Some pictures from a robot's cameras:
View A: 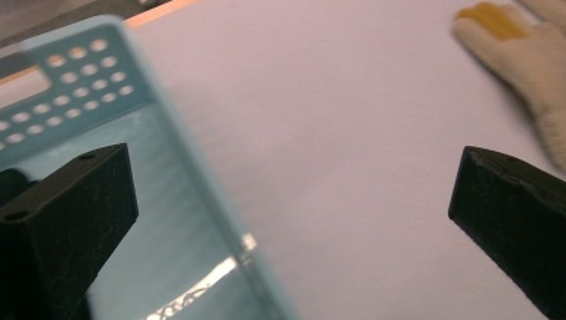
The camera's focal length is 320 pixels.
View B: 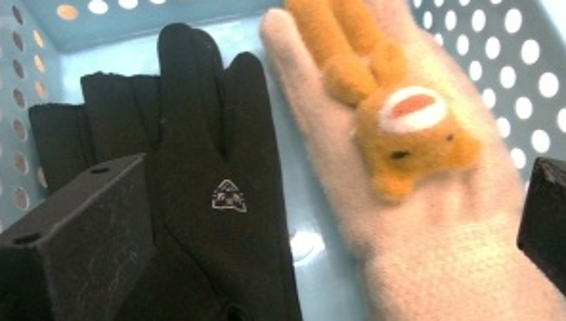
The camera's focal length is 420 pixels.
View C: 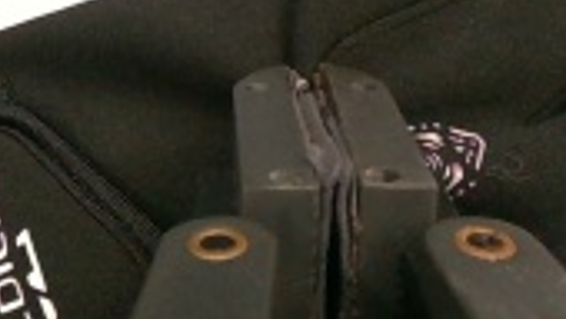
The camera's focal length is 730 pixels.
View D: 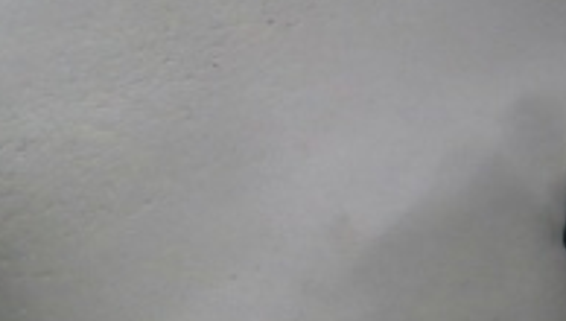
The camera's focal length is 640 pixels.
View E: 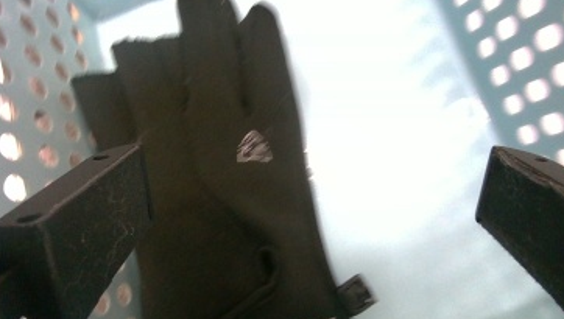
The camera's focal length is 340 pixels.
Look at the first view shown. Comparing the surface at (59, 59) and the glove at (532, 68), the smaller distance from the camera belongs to the surface at (59, 59).
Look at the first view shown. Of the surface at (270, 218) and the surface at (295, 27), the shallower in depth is the surface at (270, 218).
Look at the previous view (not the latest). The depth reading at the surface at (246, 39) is 111 millimetres.
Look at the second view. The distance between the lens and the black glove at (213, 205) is 158 millimetres.
